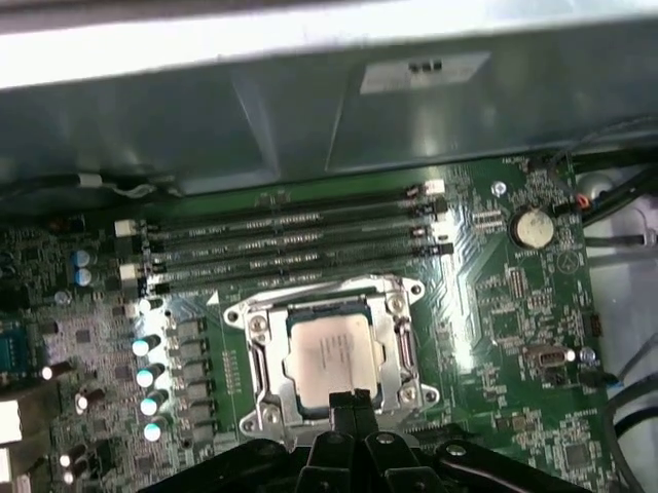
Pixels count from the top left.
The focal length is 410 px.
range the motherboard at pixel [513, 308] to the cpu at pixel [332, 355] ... 99 millimetres
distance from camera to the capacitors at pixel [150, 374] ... 194 millimetres
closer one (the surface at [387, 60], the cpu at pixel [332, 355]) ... the surface at [387, 60]
